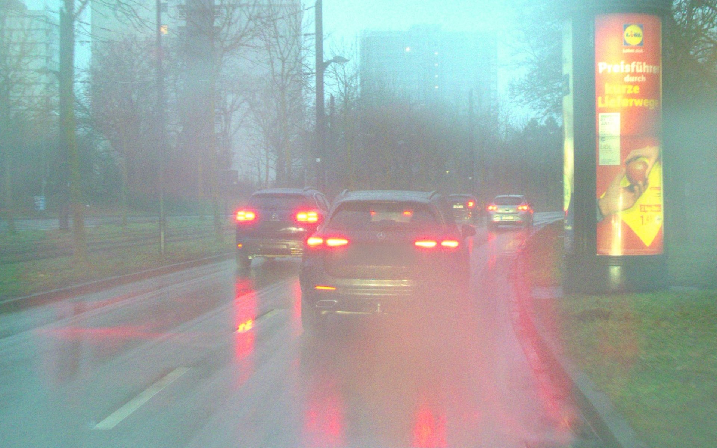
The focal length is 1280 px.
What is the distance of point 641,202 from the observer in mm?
17984

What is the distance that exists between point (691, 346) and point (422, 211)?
308 centimetres

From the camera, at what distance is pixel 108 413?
927 centimetres

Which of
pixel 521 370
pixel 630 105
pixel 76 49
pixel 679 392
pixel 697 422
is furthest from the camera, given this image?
pixel 76 49

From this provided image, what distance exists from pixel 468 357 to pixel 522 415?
2.62ft

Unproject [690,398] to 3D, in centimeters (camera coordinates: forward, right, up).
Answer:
(899, 235, -125)

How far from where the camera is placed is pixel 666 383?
9.71 metres

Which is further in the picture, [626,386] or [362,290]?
[362,290]

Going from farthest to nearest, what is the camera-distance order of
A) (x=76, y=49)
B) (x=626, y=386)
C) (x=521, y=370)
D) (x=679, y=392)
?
(x=76, y=49) → (x=521, y=370) → (x=626, y=386) → (x=679, y=392)

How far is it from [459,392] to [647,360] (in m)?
2.71

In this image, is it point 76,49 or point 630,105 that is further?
point 76,49

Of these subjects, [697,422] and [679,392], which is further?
[679,392]

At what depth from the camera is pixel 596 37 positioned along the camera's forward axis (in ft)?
59.8

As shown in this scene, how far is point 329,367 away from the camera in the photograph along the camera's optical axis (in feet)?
43.3

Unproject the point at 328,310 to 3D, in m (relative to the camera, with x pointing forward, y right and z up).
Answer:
(13.16, -0.29, -0.93)

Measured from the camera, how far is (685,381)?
9.94m

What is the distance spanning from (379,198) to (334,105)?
3.57ft

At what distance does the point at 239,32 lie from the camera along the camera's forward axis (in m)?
32.2

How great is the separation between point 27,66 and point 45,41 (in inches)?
44.0

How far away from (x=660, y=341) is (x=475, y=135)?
2778mm

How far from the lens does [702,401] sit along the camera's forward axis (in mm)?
8931

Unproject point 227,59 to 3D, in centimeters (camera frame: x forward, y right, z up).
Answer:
(3323, -333, 413)

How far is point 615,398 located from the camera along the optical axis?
9325mm
